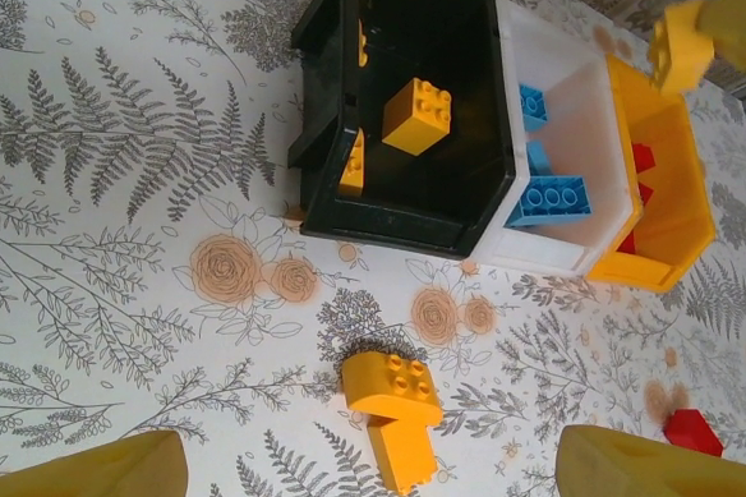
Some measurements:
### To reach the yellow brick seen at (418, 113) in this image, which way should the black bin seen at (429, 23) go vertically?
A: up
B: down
B

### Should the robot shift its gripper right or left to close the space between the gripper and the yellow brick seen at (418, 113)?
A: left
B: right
B

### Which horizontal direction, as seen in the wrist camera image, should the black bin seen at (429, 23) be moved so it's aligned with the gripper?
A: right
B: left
B

